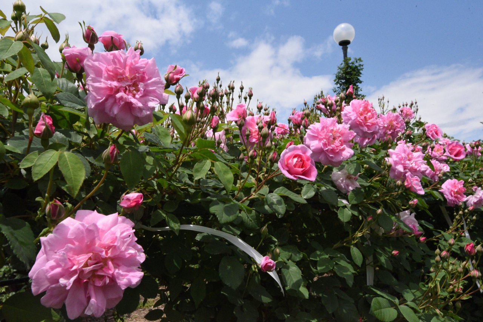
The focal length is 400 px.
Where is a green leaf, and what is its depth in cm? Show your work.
Location: (72, 171)
Opposite edges: (67, 152), (77, 194)
Size in pixels = √((77 − 67)² + (194 − 152)²) = 43 px
Actual size ≈ 4.2 cm
Depth = focal length × actual size ÷ size in pixels = 400 × 4.2 ÷ 43 = 39.1 cm
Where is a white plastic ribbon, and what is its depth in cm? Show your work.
Location: (227, 237)
Opposite edges: (141, 225), (283, 287)
Size in pixels = √((283 − 141)² + (287 − 225)²) = 155 px
Actual size ≈ 21.1 cm
Depth = focal length × actual size ÷ size in pixels = 400 × 21.1 ÷ 155 = 54.5 cm
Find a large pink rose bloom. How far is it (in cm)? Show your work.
Location: (87, 264)
Opposite edges: (41, 299), (134, 231)
Size in pixels = √((134 − 41)² + (299 − 231)²) = 115 px
Actual size ≈ 10.6 cm
Depth = focal length × actual size ÷ size in pixels = 400 × 10.6 ÷ 115 = 36.9 cm
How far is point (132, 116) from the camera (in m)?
0.44
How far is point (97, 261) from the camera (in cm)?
37.0
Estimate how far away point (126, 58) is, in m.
0.45
